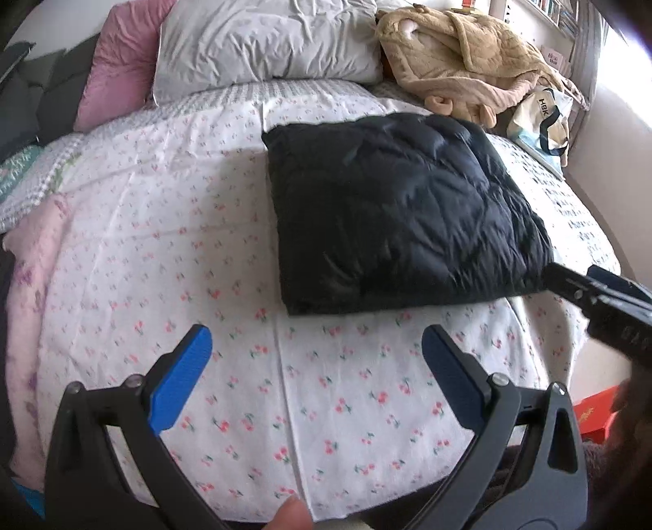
Q: Depth estimate for point (416, 337), please.
A: Its depth is about 24.3 cm.
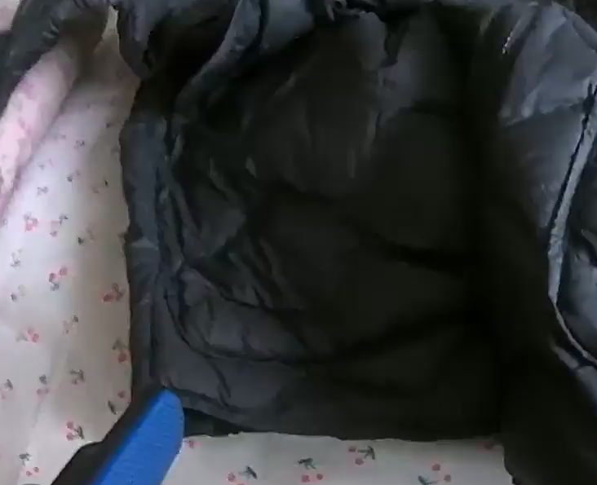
Q: Depth estimate for point (426, 37), please.
A: Its depth is about 21.7 cm.
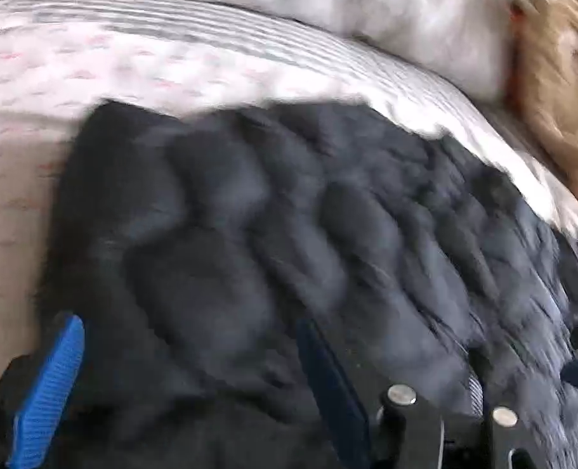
Q: Depth estimate for point (343, 300), please.
A: Its depth is about 21.7 cm.
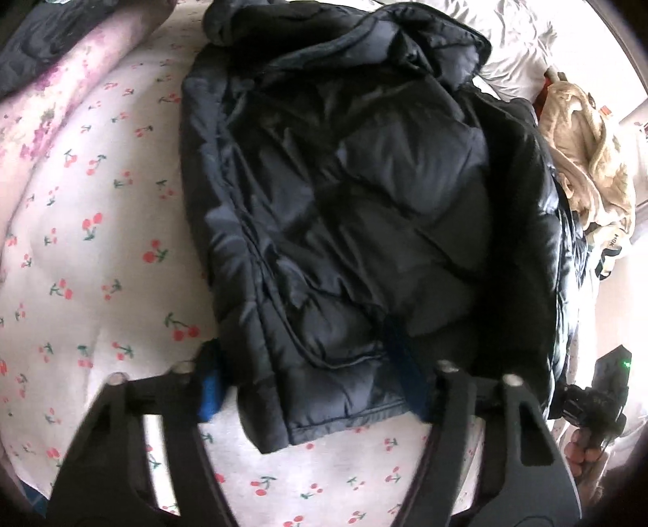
Q: Depth estimate for point (300, 390), please.
A: Its depth is about 8.0 cm.
